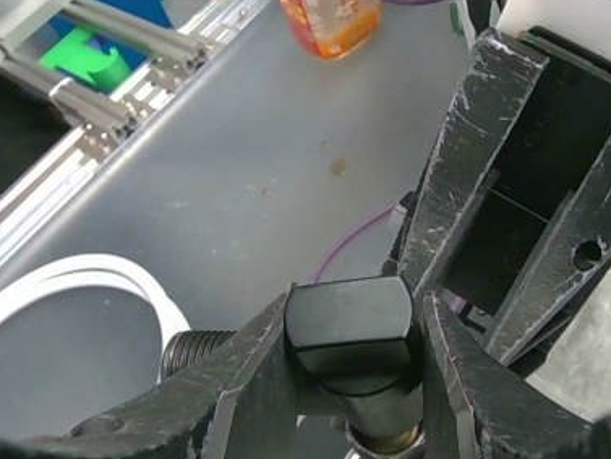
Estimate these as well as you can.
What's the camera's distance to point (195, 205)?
About 672 millimeters.
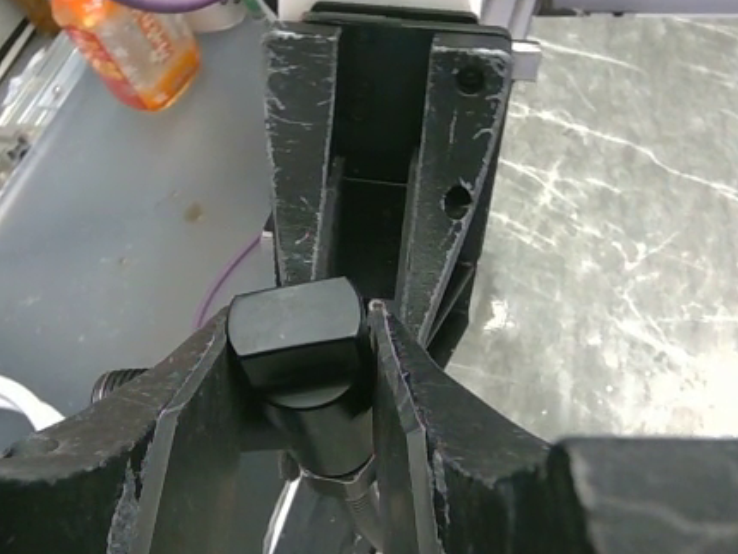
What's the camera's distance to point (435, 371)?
About 108 millimeters.
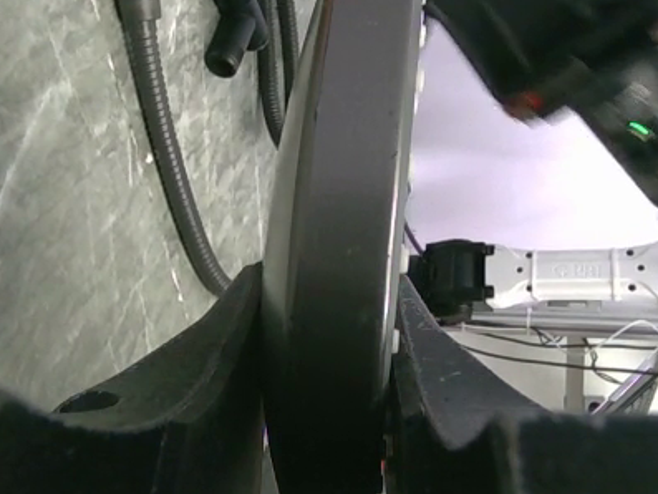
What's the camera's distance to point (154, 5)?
About 332 millimeters.
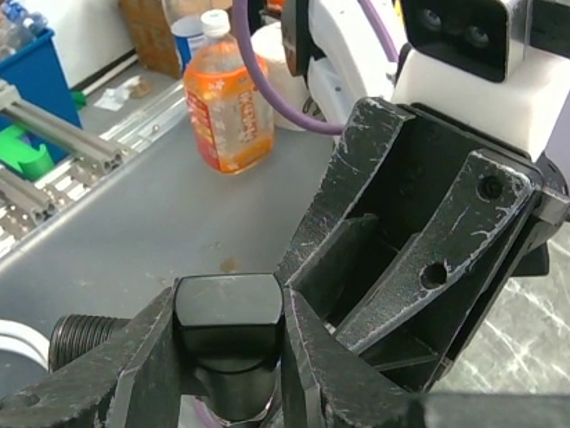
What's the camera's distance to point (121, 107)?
About 2314 millimeters.
